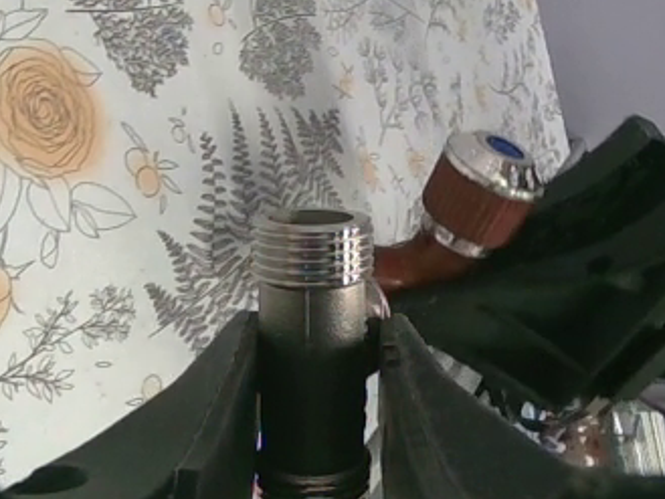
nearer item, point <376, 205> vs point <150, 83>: Point <150, 83>.
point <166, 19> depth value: 27.4 centimeters.
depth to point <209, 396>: 9.9 centimeters.
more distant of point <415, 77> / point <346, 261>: Point <415, 77>.
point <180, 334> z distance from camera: 26.3 centimeters.
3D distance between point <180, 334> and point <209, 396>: 16.7 centimeters.
